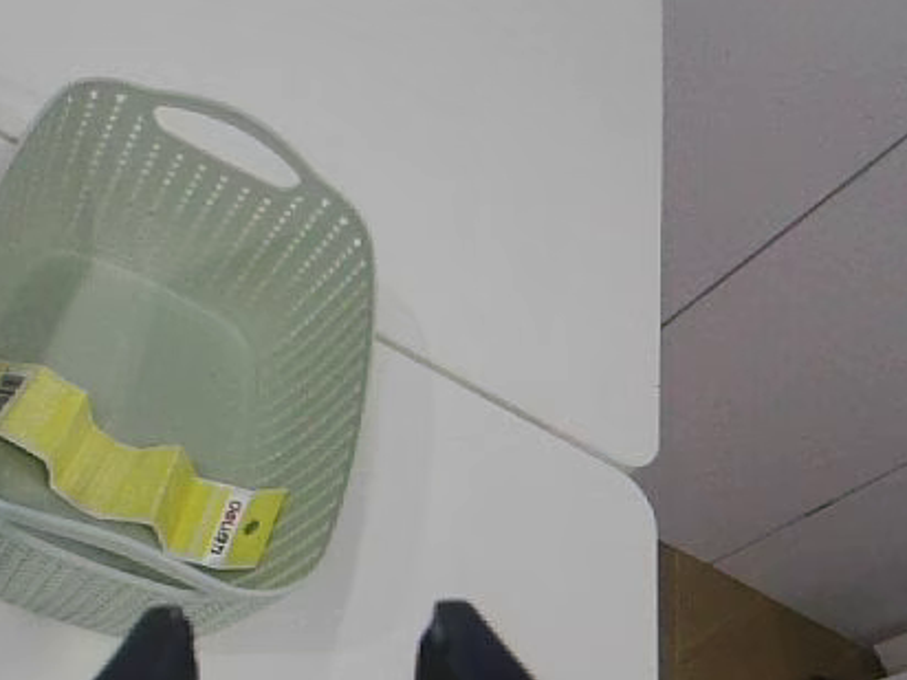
**Question:** How far should you strafe to line up with the basket near [267, 254] in cm? Round it. Number only. Use signs: + is right.
**Answer:** -1

**Question:** For the next grasp on the waste paper near [115, 467], shift left or shift right?
**Answer:** left

**Question:** How far does the hand have to reach forward to get level with the basket near [267, 254] in cm? Round it. Number only.
**Answer:** 38

